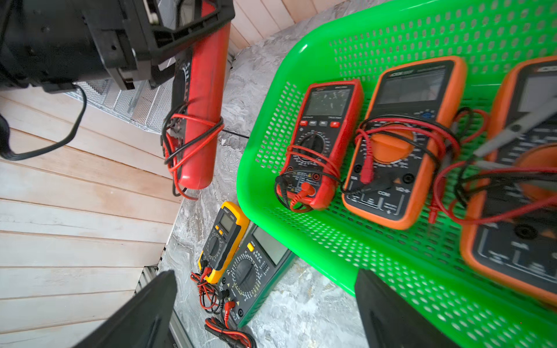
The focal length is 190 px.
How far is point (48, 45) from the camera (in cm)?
12.7
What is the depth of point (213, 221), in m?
0.466
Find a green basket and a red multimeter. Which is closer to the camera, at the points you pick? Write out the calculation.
Green basket: pixel (497, 33), depth ≈ 17.4 cm
Red multimeter: pixel (333, 100), depth ≈ 27.0 cm
Comparison: 17.4 < 27.0
Closer to the camera: green basket
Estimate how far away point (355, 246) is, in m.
0.215
